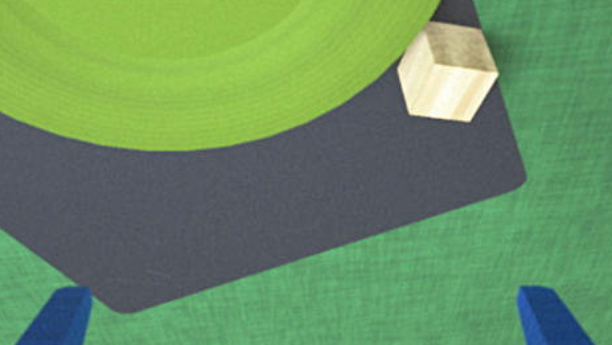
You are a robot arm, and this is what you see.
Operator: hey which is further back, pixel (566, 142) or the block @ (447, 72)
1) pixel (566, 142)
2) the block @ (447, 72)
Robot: 1
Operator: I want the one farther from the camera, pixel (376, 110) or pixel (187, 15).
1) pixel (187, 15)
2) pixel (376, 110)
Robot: 2
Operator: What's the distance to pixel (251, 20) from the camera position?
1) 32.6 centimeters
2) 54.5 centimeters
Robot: 1
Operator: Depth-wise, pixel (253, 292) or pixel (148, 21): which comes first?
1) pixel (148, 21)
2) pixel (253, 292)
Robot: 1
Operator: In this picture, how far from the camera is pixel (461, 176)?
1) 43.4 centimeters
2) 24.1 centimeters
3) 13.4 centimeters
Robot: 1
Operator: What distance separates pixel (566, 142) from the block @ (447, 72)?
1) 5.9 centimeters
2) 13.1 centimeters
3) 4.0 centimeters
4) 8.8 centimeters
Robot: 2
